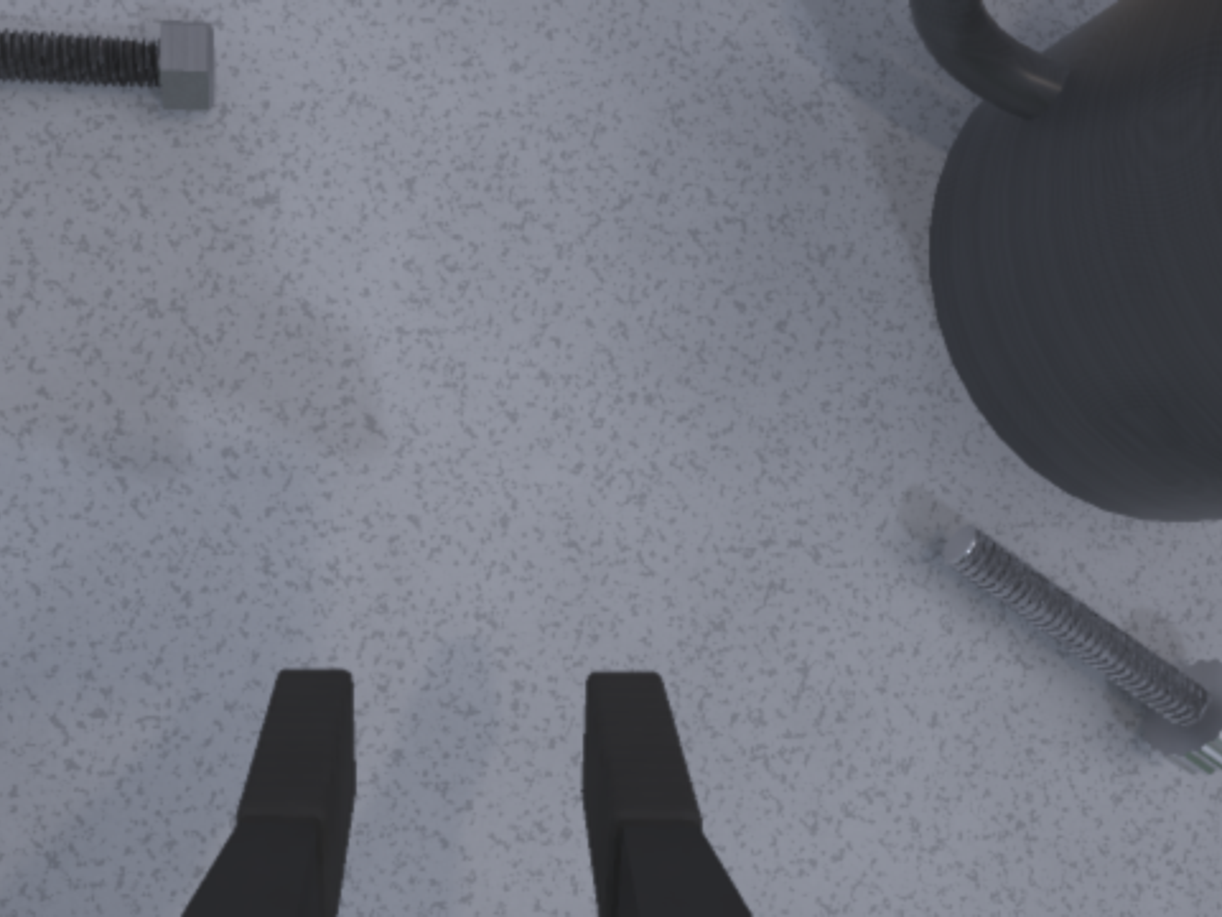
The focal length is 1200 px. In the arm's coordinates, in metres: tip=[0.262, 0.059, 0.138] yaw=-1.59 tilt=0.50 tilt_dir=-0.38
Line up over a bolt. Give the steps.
Bolt: pixel (59, 57)
Going straight down, the gripper lands at: (393, 687)
Offset right in the image ~ -0.053 m
Offset up in the image ~ 0.094 m
Image right, in the arm's axes = (cos(yaw), sin(yaw)) = (cos(-1.59), sin(-1.59)) = (-0.019, -1.000)
Image up, in the arm's axes = (-sin(yaw), cos(yaw)) = (1.000, -0.019)
Move = offset right * image right + offset up * image up = -0.053 * (-0.019, -1.000) + 0.094 * (1.000, -0.019) = (0.095, 0.051) m
Goal = tip + move = (0.262, 0.059) + (0.095, 0.051) = (0.357, 0.110) m
Length of the move = sqrt(0.095**2 + 0.051**2) = 0.108 m
Lined up already (within 0.02 m)? 0.108 >= 0.02, so no
